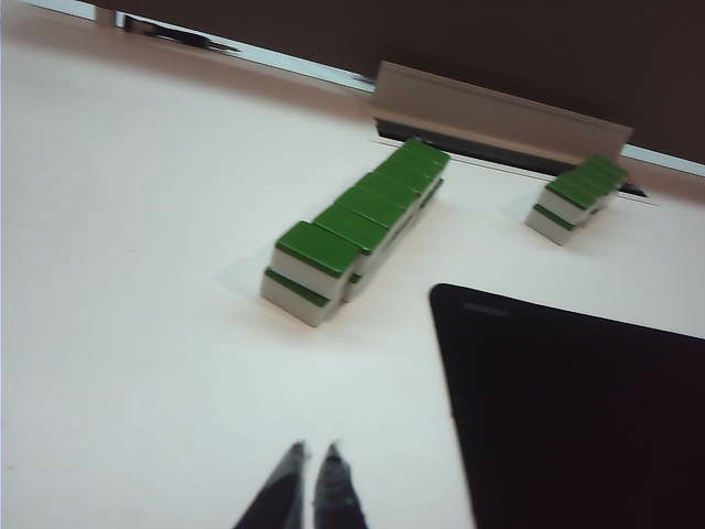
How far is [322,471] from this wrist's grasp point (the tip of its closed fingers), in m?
0.15

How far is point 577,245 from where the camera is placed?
491 millimetres

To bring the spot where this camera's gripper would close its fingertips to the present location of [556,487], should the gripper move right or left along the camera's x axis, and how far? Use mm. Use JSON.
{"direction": "right", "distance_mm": 109}

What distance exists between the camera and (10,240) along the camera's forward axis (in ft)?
0.93

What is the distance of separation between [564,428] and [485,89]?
0.47 metres

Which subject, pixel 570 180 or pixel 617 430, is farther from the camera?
pixel 570 180

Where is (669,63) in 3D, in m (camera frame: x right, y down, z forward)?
(0.404, -0.266, 0.659)

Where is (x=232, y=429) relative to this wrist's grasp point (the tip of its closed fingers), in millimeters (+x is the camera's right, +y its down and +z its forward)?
(-51, 38, 139)

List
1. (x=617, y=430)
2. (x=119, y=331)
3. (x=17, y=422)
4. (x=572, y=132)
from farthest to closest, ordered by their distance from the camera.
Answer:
(x=572, y=132) → (x=617, y=430) → (x=119, y=331) → (x=17, y=422)

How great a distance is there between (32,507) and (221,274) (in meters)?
0.16

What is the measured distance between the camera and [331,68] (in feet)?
2.10

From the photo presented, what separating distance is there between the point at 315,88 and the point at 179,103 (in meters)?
0.19

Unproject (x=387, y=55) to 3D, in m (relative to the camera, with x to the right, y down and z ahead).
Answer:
(0.031, -0.261, 0.622)

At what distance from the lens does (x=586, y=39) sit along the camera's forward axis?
2.063ft

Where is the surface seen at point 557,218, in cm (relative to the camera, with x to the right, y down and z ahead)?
(18.5, -4.4, 47.3)

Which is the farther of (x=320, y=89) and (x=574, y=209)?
(x=320, y=89)

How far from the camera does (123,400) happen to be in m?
0.23

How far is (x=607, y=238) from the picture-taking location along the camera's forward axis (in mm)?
525

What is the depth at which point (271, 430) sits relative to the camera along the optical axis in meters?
0.24

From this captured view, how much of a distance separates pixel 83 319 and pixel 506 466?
23.0cm

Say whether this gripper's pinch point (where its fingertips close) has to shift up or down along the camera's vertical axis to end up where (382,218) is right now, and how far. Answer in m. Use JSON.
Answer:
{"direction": "up", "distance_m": 0.069}

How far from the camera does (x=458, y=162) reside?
57.0 cm

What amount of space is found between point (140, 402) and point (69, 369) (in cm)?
3.7

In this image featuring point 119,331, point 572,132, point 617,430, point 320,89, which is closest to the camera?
point 119,331

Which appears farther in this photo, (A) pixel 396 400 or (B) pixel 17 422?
(A) pixel 396 400

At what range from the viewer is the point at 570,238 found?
0.50 meters

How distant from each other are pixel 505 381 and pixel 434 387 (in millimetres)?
48
